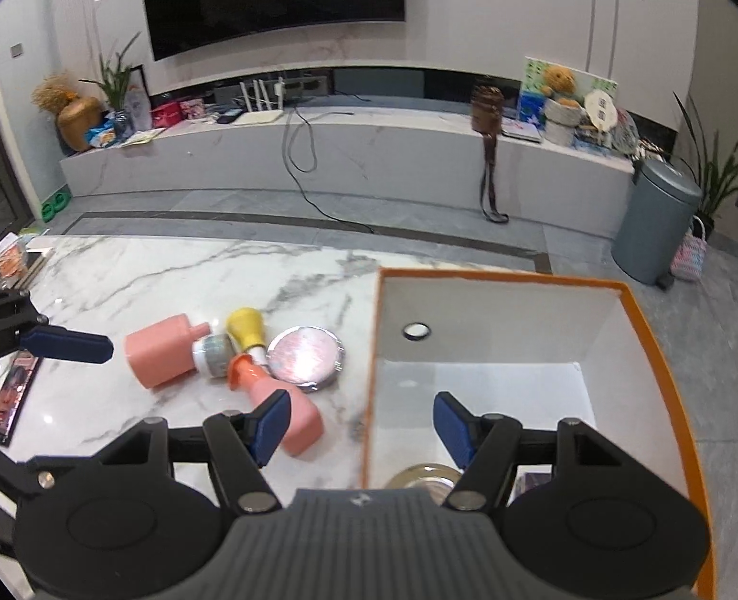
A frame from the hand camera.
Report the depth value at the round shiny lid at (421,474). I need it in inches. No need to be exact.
Roughly 9 inches
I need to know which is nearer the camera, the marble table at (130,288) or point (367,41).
The marble table at (130,288)
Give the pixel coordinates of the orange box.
(655,355)
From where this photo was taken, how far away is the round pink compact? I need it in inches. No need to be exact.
Roughly 13 inches
